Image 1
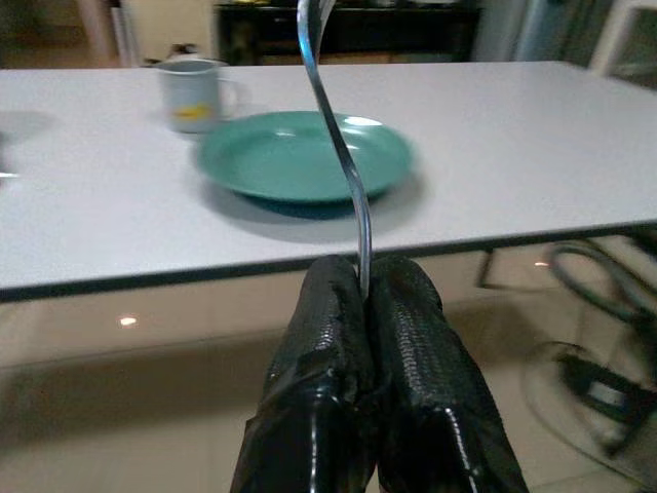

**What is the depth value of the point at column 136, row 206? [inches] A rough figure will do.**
~15 inches

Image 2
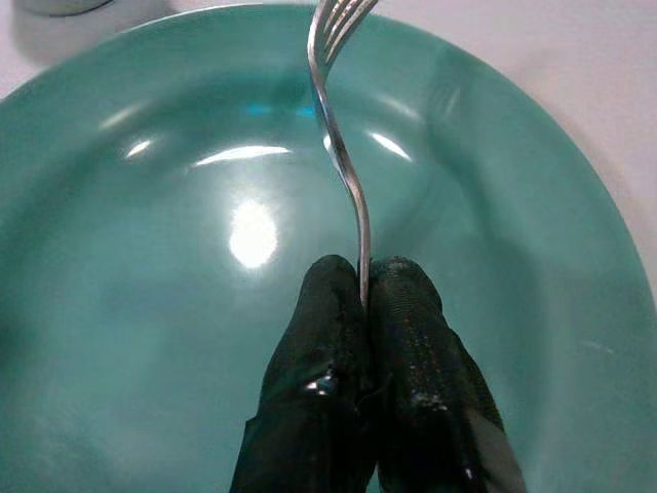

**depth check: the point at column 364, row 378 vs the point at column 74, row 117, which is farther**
The point at column 74, row 117

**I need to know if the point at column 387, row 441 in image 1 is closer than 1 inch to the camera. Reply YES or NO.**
NO

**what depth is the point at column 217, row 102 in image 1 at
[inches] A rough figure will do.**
~20 inches

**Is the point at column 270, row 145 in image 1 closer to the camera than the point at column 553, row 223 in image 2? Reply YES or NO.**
NO

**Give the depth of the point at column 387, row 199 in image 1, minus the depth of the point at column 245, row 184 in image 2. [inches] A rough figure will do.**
10 inches

